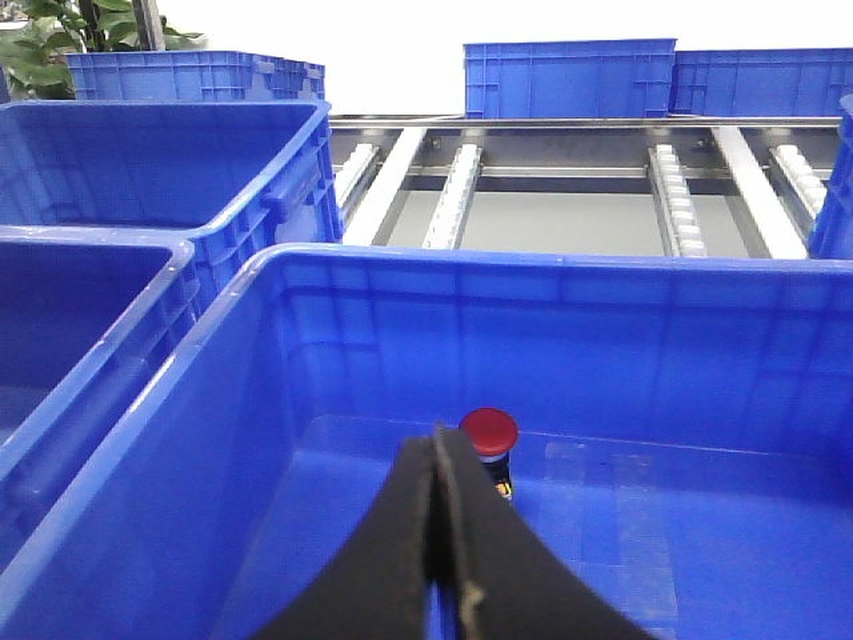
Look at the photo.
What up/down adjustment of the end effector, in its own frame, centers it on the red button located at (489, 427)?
In the gripper frame, the vertical correction needed to align with the red button located at (489, 427) is 15.0 cm down.
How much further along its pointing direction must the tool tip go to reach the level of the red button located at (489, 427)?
For the fingertips to be even with the red button located at (489, 427), the arm must advance 26.8 cm.
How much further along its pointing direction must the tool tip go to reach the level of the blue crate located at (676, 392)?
For the fingertips to be even with the blue crate located at (676, 392), the arm must advance 30.9 cm.
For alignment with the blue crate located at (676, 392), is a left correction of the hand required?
Nope
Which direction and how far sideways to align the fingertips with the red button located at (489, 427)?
The left/right displacement of the red button located at (489, 427) relative to the tool tip is 4.1 cm to the right.
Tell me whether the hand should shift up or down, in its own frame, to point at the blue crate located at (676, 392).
In the end effector's frame, the vertical direction toward the blue crate located at (676, 392) is down.
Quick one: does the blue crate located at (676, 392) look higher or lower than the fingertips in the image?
The blue crate located at (676, 392) is higher in the image.
